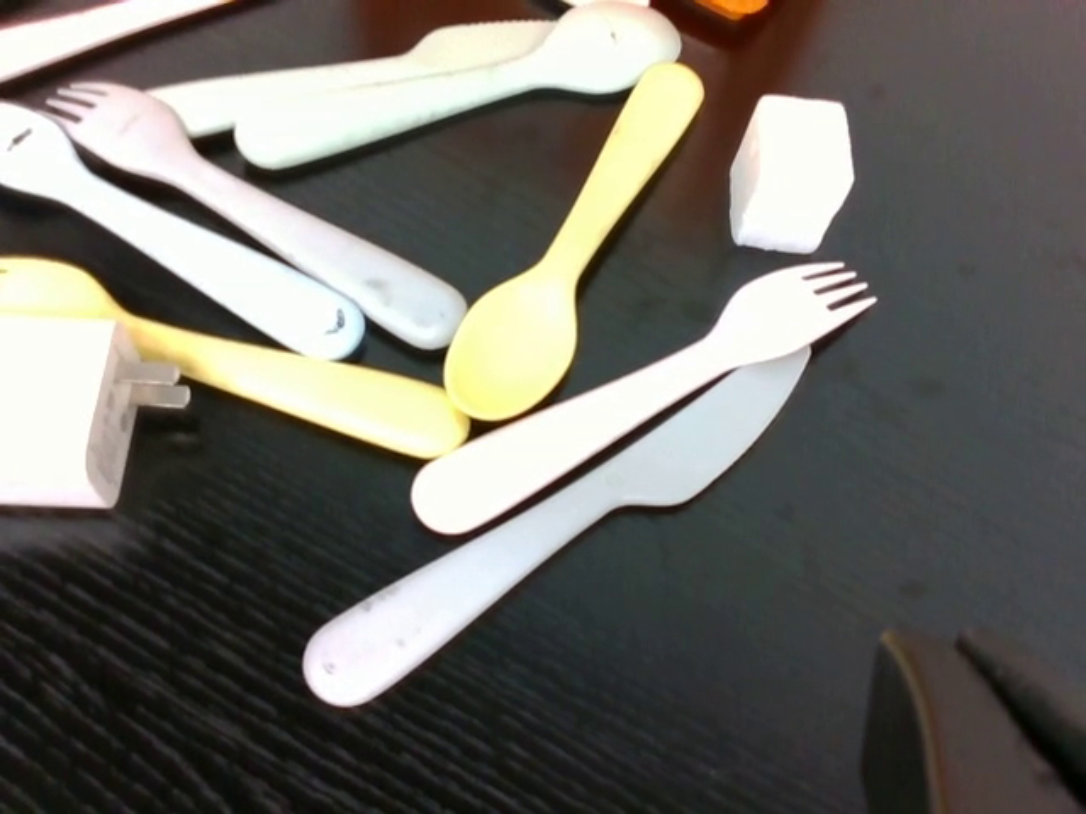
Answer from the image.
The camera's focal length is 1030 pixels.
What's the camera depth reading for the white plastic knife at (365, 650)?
25.4 cm
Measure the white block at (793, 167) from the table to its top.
3.4 cm
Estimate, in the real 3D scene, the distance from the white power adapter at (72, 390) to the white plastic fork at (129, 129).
10.3 cm
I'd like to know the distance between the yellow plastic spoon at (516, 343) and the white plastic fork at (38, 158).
15.5 cm
